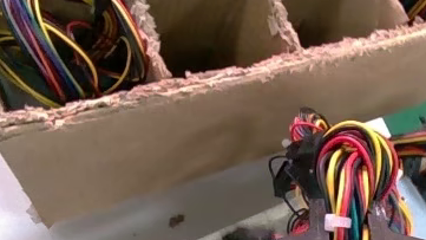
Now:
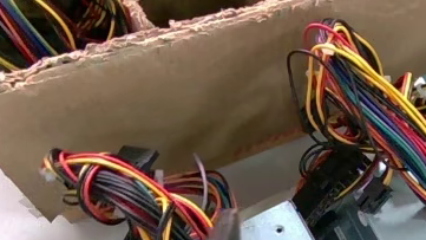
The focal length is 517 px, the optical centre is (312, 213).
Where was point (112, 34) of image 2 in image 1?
[129, 73]
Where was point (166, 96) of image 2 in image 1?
[174, 132]
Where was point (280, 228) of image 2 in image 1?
moved
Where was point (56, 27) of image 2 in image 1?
[82, 65]
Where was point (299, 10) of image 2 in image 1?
[295, 73]
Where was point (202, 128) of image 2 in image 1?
[195, 155]
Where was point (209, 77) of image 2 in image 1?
[212, 119]
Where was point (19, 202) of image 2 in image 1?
out of view
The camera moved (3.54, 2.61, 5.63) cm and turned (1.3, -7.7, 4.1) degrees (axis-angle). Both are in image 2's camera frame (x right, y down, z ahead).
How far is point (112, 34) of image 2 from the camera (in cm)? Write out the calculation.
Same point in image 1: (129, 73)
Lens distortion: small
With the camera's turn undone = (129, 73) rotated by (-1.3, 7.7, -4.1) degrees = (196, 101)
Shift in x = 196 - 112 = 84 px
Pixels from centre = 196 - 312 = -116 px
Depth = (focal length * move right - pixels from centre * move ahead) / shift = (517 * 3.54 - (-116) * 5.63) / 84 = (1830.18 - (-653.08)) / 84 = 2483.26 / 84 = 29.6 cm
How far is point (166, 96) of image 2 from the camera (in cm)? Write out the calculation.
Same point in image 1: (174, 132)
Lens distortion: small
With the camera's turn undone = (174, 132) rotated by (-1.3, 7.7, -4.1) degrees = (242, 153)
Shift in x = 242 - 166 = 76 px
Pixels from centre = 242 - 312 = -70 px
Depth = (focal length * move right - pixels from centre * move ahead) / shift = (517 * 3.54 - (-70) * 5.63) / 76 = (1830.18 - (-394.1)) / 76 = 2224.28 / 76 = 29.3 cm
